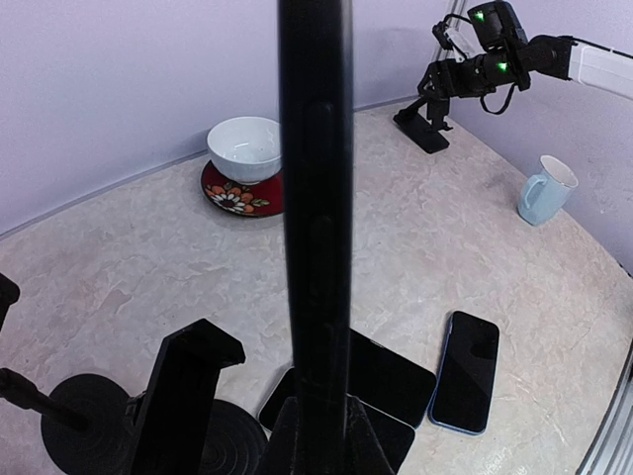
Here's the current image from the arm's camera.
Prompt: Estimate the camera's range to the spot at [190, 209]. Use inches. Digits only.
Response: 18.2

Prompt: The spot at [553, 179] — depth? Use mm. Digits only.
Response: 469

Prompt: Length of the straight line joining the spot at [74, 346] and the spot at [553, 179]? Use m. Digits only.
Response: 0.700

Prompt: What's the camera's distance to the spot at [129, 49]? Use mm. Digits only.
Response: 370

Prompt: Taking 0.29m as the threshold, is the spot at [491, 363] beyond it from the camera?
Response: yes

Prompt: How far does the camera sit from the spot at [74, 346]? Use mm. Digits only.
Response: 309

